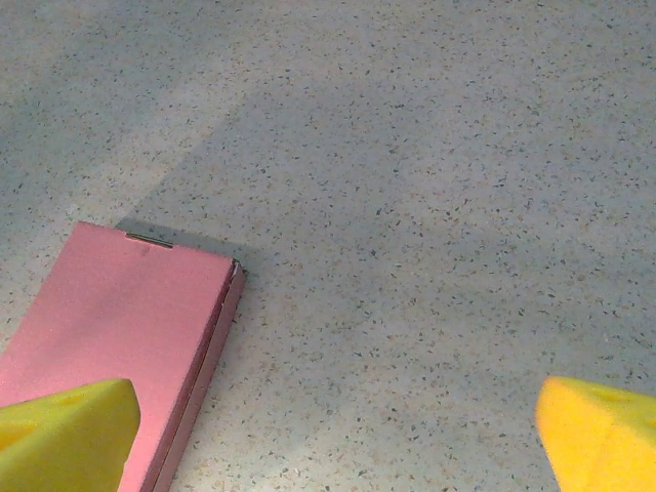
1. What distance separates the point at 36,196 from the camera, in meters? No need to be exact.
roughly 0.34 m
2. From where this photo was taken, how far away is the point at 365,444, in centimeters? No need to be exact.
roughly 23 cm
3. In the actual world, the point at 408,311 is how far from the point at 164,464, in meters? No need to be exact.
roughly 0.17 m
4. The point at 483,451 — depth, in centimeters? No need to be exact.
roughly 22 cm
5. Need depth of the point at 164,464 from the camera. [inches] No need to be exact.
roughly 9 in
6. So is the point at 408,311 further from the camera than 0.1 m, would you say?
yes
